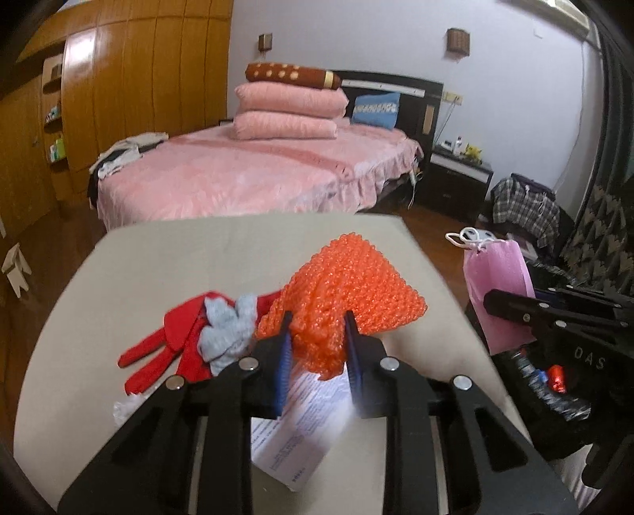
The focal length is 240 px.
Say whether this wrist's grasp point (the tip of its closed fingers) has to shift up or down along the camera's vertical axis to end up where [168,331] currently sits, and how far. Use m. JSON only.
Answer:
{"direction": "down", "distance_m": 0.027}

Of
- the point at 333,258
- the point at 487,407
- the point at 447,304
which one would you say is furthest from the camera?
the point at 447,304

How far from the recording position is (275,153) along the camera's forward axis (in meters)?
0.966

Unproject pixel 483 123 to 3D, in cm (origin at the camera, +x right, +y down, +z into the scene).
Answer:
(132.8, -110.8, 140.5)

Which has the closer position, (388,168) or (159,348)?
(159,348)

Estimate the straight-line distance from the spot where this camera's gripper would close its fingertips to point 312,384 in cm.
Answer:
6.0

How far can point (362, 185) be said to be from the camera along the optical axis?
1.010 meters

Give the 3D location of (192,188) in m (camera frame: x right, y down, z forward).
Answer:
(-0.366, -0.206, 0.615)

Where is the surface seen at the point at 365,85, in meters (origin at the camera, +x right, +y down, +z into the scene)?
(0.415, -1.578, 1.764)

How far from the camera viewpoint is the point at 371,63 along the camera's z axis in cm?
165.7

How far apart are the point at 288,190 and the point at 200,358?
577 mm

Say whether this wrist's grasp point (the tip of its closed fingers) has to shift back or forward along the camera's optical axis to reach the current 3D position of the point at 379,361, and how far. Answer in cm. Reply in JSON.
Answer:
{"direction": "back", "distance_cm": 5.0}

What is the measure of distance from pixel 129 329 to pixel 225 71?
3753 millimetres

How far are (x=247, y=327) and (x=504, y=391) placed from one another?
0.861ft

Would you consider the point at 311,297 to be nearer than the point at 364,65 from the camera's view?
Yes

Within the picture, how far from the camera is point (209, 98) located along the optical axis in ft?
8.394

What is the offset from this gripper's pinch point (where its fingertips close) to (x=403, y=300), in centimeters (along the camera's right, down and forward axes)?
(6.2, -0.5, 4.2)

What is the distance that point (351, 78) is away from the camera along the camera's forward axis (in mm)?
1797

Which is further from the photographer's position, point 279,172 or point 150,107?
point 150,107

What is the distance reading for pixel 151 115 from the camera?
2.004 meters

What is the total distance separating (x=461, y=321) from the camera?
25.0 centimetres

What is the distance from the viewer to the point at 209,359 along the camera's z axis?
16.4 centimetres

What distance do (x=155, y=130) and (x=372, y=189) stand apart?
2798 mm

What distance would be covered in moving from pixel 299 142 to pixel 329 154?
10.61 inches

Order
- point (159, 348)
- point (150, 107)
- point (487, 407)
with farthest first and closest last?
point (150, 107) → point (159, 348) → point (487, 407)

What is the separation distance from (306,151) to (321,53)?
1808mm

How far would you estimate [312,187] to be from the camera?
743mm
